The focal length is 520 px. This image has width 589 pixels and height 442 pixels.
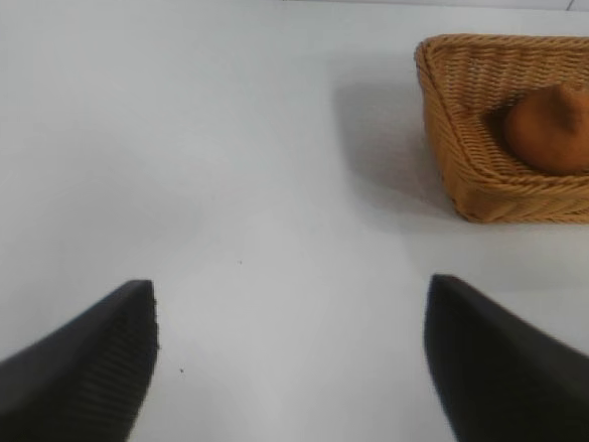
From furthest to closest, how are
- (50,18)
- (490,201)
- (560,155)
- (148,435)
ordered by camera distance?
(50,18) > (560,155) > (490,201) > (148,435)

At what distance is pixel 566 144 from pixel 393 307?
21.8 centimetres

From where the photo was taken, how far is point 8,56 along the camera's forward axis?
56.4 centimetres

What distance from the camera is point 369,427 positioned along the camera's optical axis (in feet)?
1.151

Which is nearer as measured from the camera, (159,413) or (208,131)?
(159,413)

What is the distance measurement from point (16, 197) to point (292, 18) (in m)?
0.390

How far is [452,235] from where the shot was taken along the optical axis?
45.7 centimetres

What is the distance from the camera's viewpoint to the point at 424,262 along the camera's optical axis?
43.6cm

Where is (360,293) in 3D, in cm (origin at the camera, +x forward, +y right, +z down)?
(41.3, 5.3, 5.7)

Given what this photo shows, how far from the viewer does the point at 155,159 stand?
1.598 feet

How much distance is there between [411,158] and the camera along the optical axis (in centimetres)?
51.2

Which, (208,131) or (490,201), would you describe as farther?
(208,131)

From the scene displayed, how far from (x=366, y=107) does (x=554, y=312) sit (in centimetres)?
27.2

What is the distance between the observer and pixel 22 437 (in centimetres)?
6.6

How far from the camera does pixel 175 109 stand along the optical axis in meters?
0.533

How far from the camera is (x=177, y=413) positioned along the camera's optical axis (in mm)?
347

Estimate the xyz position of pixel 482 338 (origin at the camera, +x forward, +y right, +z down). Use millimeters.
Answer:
(95, 34, 21)

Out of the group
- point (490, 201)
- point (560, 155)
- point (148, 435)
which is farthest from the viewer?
point (560, 155)

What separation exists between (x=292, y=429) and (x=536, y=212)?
0.261 m

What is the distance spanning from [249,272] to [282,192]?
9.1cm

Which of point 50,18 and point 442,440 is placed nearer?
point 442,440

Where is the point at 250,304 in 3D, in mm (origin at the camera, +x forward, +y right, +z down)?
(400, -34, 64)

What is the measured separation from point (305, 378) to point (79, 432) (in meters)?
0.297
